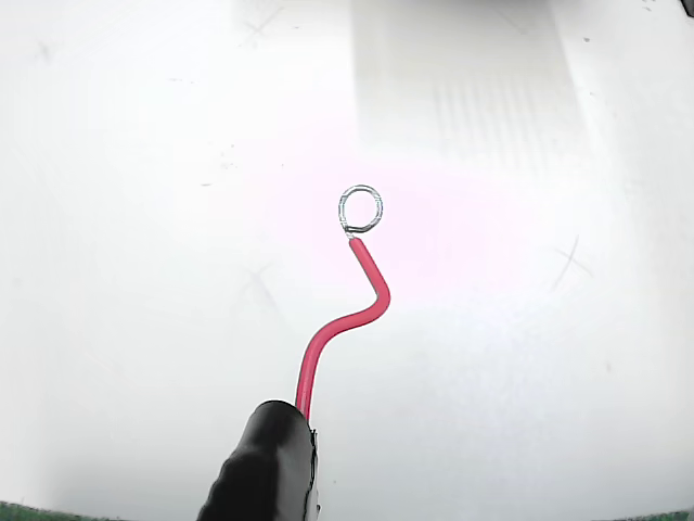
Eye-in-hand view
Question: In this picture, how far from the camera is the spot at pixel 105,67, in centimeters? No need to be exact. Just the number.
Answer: 31

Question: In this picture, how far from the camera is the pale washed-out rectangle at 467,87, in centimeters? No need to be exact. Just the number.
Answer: 29

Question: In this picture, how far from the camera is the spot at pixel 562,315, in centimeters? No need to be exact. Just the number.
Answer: 25

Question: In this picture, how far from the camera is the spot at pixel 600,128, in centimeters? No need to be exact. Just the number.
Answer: 28

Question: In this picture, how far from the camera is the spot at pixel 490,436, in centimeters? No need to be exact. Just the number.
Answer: 23

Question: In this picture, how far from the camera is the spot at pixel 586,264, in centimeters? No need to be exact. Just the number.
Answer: 26

